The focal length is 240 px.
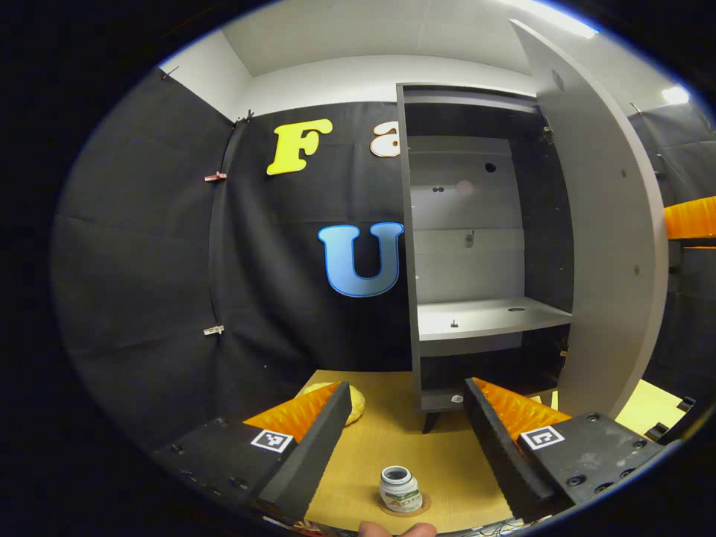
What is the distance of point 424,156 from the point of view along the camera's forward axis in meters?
0.660

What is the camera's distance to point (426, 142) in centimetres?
65.5

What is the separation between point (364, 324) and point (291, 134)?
0.984 m

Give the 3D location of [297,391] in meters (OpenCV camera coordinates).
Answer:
(-0.305, 0.625, 0.939)

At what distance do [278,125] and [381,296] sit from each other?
3.327 feet

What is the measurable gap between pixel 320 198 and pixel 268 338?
0.680 meters

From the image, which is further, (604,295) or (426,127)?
(426,127)

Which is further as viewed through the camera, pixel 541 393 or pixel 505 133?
pixel 505 133

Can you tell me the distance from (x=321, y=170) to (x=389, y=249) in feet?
1.528

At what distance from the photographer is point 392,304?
2.849 feet

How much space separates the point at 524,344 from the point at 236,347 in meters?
1.120

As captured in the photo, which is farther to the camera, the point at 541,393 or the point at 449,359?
the point at 449,359

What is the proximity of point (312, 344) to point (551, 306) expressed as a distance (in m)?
0.862

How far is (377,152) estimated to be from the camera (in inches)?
35.14

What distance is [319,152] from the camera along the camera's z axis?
0.896 metres

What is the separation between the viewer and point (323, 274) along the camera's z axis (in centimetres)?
90.0

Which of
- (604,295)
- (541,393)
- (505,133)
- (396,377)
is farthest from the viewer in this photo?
(396,377)

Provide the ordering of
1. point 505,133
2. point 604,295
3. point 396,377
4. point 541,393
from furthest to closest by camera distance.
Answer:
1. point 396,377
2. point 505,133
3. point 541,393
4. point 604,295

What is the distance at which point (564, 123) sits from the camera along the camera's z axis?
0.261 m

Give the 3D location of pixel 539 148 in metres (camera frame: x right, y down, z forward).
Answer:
(0.450, -0.368, 0.409)

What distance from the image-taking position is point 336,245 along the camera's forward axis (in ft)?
2.910

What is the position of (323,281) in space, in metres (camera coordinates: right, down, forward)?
(-0.133, 0.056, 0.902)

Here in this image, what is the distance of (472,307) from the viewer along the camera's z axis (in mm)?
565
